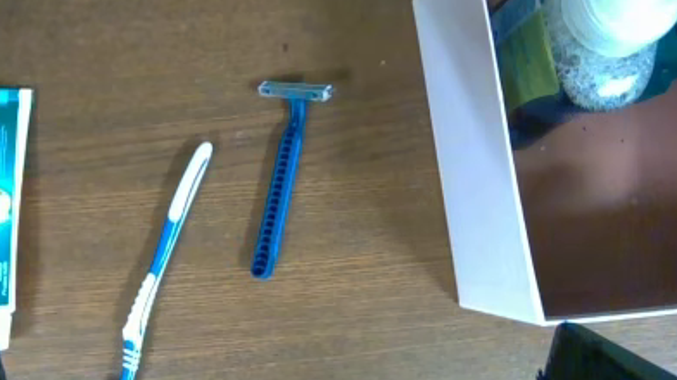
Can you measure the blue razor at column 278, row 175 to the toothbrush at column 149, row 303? 4.0in
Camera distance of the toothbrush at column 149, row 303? 11.9in
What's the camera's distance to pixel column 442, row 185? 13.4in
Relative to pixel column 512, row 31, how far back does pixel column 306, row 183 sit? 1.8in
